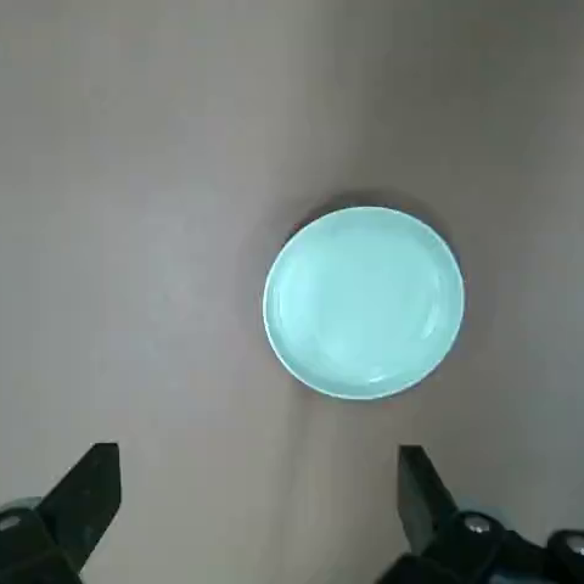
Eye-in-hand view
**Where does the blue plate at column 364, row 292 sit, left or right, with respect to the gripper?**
Right.

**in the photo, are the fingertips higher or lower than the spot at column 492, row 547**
Higher.

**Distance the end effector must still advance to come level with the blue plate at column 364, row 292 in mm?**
Roughly 336 mm.

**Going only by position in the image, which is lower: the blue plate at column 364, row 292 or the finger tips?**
The finger tips.

